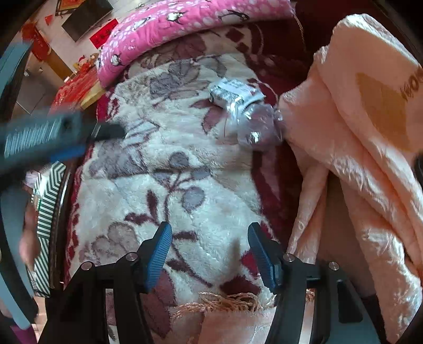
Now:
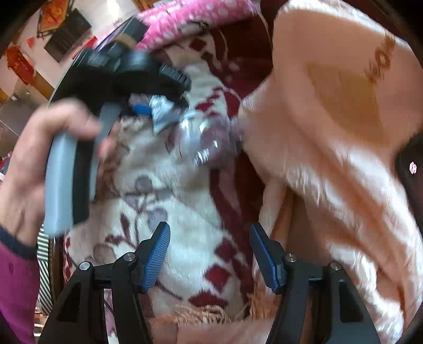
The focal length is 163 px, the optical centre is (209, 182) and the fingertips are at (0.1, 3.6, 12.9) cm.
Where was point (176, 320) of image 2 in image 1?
[202, 309]
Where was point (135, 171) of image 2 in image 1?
[169, 147]
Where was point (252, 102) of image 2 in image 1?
[294, 96]
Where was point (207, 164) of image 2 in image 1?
[251, 147]
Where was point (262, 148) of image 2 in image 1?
[308, 139]
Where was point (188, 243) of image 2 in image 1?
[225, 225]
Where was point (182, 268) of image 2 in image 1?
[218, 251]
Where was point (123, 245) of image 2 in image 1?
[148, 225]
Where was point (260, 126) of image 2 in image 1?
[303, 119]
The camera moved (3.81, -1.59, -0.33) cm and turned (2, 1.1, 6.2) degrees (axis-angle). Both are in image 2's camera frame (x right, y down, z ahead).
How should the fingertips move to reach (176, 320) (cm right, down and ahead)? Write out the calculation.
Same point in image 1: (202, 309)
Lens distortion: too large to triangulate
Depth: about 11.3 cm
Right of the camera: about -3.2 cm
Down from the camera: about 13.4 cm
Offset = (right, down, depth) - fingertips = (-3.2, 13.4, 11.3) - (0.1, 3.6, 12.9) = (-3.3, 9.8, -1.6) cm
Between the fingers? no
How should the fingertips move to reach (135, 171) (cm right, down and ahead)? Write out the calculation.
Same point in image 1: (169, 147)
Lens distortion: too large to triangulate
Depth: about 19.1 cm
Right of the camera: about -9.4 cm
Down from the camera: about -1.4 cm
Offset = (right, down, depth) - fingertips = (-9.4, -1.4, 19.1) - (0.1, 3.6, 12.9) = (-9.5, -5.0, 6.2) cm
Between the fingers? no
